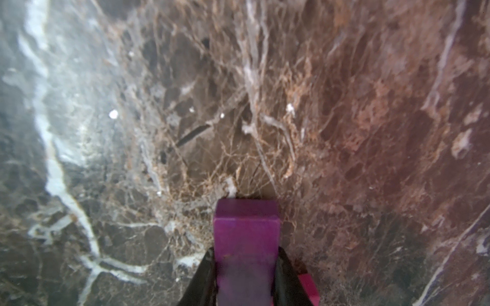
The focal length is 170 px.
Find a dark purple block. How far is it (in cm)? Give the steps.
Location: (247, 222)
Endpoints: (214, 252), (277, 252)
Size in the image = 277 − 214 = 63 px
True size ≈ 2.9 cm
Depth = focal length × true size / size in the image = 170 × 2.9 / 63 = 7.8 cm
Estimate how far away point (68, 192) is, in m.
0.07
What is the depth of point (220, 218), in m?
0.07
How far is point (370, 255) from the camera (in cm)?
12.1
